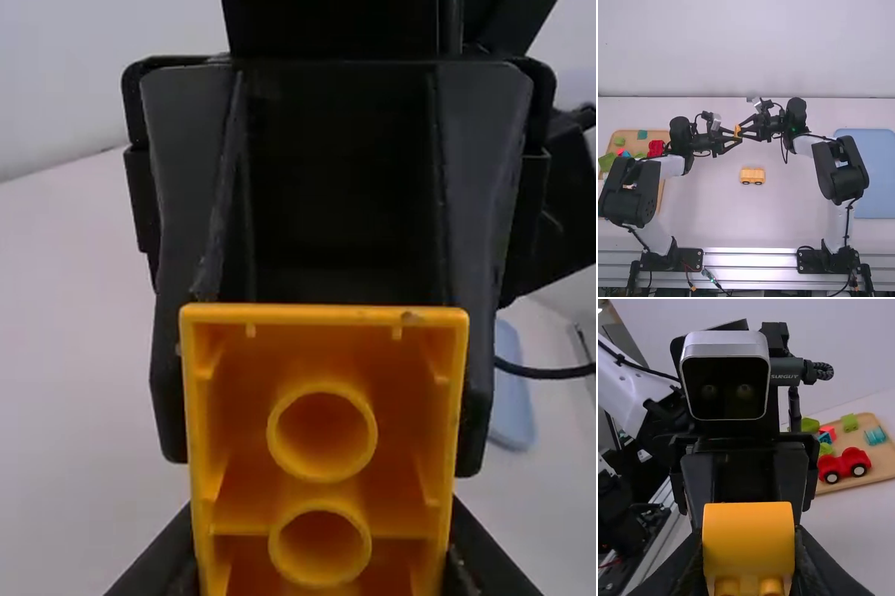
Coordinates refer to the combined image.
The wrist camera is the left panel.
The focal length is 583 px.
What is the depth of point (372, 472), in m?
0.081
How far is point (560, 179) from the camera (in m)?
0.214
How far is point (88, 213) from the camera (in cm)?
56.7
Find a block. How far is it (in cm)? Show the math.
Pixel: (324, 484)
Edge pixels: (190, 483), (452, 483)
Span in the image = 452 − 190 = 262 px
Real span ≈ 3.3 cm
Depth = focal length × real span ÷ span in the image = 583 × 3.3 ÷ 262 = 7.3 cm
